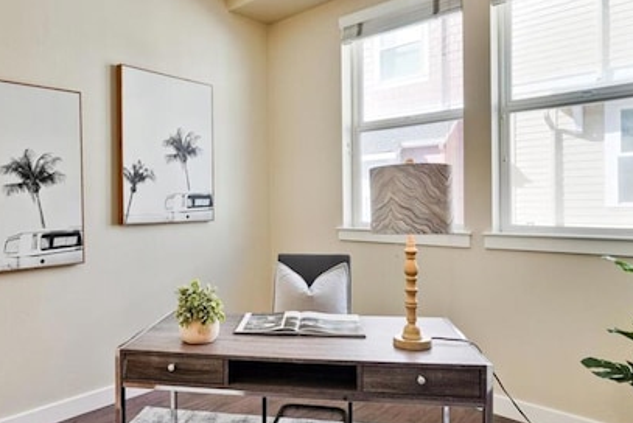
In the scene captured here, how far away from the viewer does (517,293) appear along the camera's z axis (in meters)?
2.93

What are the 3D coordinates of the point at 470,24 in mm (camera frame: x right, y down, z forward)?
(892, -1110, 3048)

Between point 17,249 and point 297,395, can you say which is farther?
point 17,249

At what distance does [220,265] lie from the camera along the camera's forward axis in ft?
12.1

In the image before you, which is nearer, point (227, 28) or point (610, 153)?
point (610, 153)

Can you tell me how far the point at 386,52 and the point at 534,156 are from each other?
125cm

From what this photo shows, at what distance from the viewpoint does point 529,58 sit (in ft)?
9.61

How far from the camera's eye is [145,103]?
3.07 m

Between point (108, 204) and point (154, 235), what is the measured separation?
16.2 inches

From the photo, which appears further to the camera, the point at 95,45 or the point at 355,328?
the point at 95,45

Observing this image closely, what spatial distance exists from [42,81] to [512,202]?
2.75 m

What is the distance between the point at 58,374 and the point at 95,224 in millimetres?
882

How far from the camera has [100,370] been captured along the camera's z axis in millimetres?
2887

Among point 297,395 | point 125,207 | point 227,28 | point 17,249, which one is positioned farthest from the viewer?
point 227,28

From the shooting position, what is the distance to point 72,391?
2.74 meters

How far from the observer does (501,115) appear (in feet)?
9.90

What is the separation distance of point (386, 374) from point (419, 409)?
154 centimetres

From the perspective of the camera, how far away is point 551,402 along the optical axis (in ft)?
9.30

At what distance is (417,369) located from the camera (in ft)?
5.43

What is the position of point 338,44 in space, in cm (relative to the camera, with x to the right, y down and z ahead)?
(15, -124, 369)

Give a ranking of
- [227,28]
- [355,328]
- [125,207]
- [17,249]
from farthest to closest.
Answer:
[227,28]
[125,207]
[17,249]
[355,328]

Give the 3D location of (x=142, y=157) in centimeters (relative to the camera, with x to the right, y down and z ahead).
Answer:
(-112, -35, 305)

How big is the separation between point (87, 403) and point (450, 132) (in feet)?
9.10
